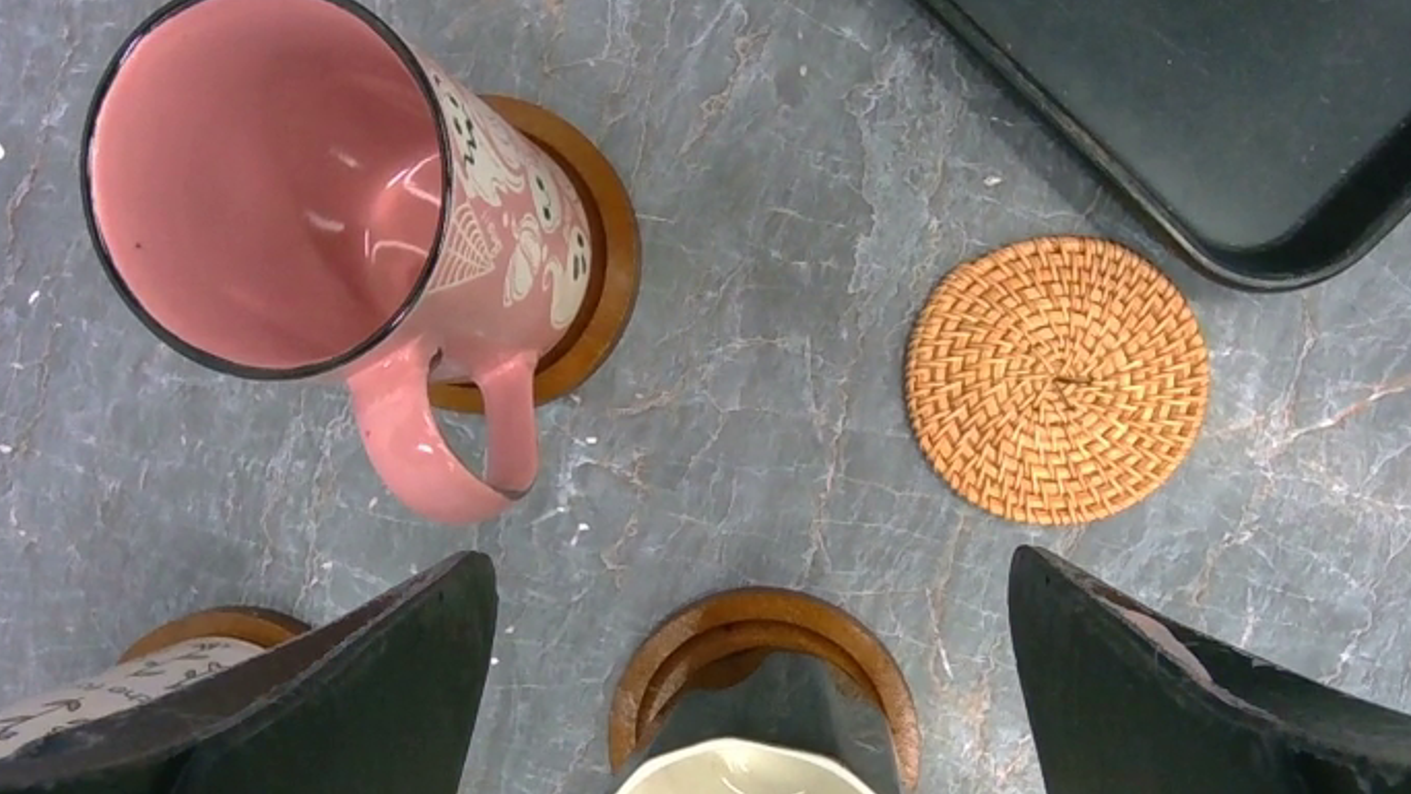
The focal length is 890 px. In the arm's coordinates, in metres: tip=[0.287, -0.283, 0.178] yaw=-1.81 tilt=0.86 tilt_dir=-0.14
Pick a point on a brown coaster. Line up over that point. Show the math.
Brown coaster: pixel (768, 625)
Spot straight below the gripper: (806, 498)
Gap right in the picture ≈ -0.013 m
Gap up in the picture ≈ -0.044 m
Picture right, in the arm's axes = (cos(yaw), sin(yaw)) = (cos(-1.81), sin(-1.81)) = (-0.237, -0.972)
Picture up, in the arm's axes = (-sin(yaw), cos(yaw)) = (0.972, -0.237)
Move = gap right × picture right + gap up × picture up = -0.013 × (-0.237, -0.972) + (-0.044) × (0.972, -0.237) = (-0.040, 0.023) m
New position = tip + move = (0.287, -0.283) + (-0.040, 0.023) = (0.247, -0.260) m
Length of the move = √((-0.040)² + 0.023²) = 0.046 m
Lined up before the move (within 0.02 m)? 0.046 ≥ 0.02, so no
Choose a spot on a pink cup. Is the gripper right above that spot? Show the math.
Pink cup: pixel (260, 178)
Spot straight below the gripper: (806, 498)
Gap right in the picture ≈ -0.144 m
Gap up in the picture ≈ 0.093 m
Picture right, in the arm's axes = (cos(yaw), sin(yaw)) = (cos(-1.81), sin(-1.81)) = (-0.237, -0.972)
Picture up, in the arm's axes = (-sin(yaw), cos(yaw)) = (0.972, -0.237)
Move = gap right × picture right + gap up × picture up = -0.144 × (-0.237, -0.972) + 0.093 × (0.972, -0.237) = (0.125, 0.118) m
New position = tip + move = (0.287, -0.283) + (0.125, 0.118) = (0.412, -0.165) m
Length of the move = √(0.125² + 0.118²) = 0.172 m
Lined up (within 0.02 m)? 0.172 ≥ 0.02, so no
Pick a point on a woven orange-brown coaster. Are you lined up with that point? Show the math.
Woven orange-brown coaster: pixel (1057, 378)
Spot straight below the gripper: (806, 498)
Gap right in the picture ≈ 0.085 m
Gap up in the picture ≈ 0.040 m
Picture right, in the arm's axes = (cos(yaw), sin(yaw)) = (cos(-1.81), sin(-1.81)) = (-0.237, -0.972)
Picture up, in the arm's axes = (-sin(yaw), cos(yaw)) = (0.972, -0.237)
Move = gap right × picture right + gap up × picture up = 0.085 × (-0.237, -0.972) + 0.040 × (0.972, -0.237) = (0.019, -0.092) m
New position = tip + move = (0.287, -0.283) + (0.019, -0.092) = (0.306, -0.375) m
Length of the move = √(0.019² + (-0.092)²) = 0.094 m
Lined up (within 0.02 m)? 0.094 ≥ 0.02, so no
